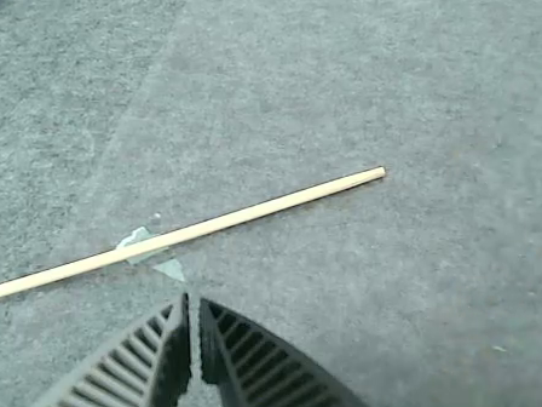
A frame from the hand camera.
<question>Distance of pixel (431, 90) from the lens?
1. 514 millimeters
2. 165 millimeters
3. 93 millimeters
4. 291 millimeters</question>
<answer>4</answer>
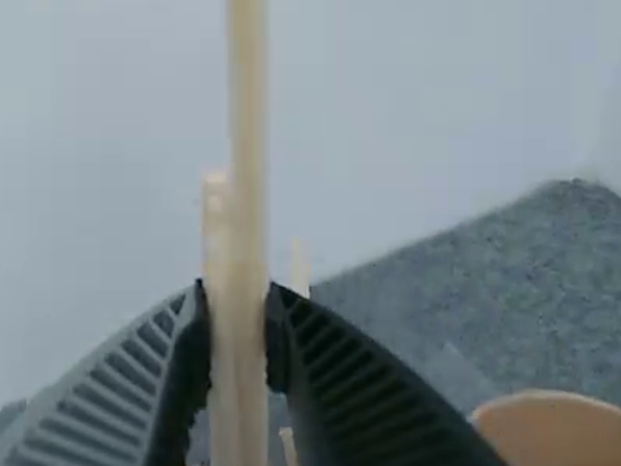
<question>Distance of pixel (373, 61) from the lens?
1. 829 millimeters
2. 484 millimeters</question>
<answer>2</answer>
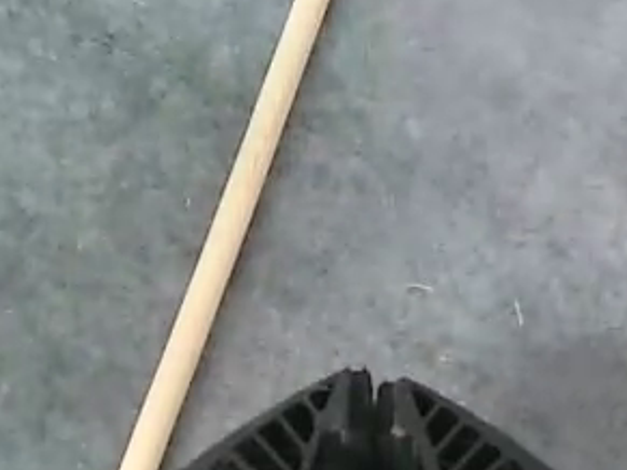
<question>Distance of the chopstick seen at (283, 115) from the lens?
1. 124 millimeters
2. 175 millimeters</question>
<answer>2</answer>
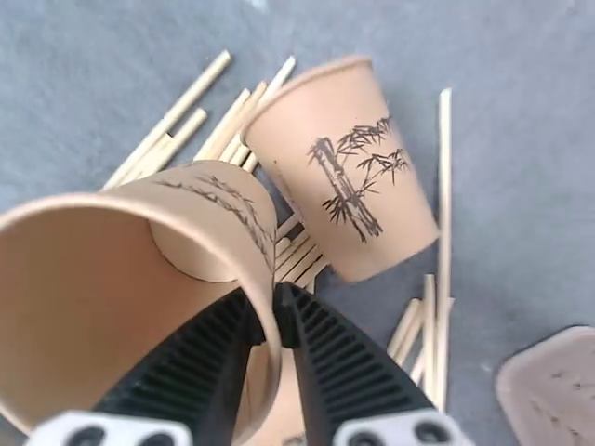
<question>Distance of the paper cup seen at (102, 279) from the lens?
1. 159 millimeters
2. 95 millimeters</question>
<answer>1</answer>
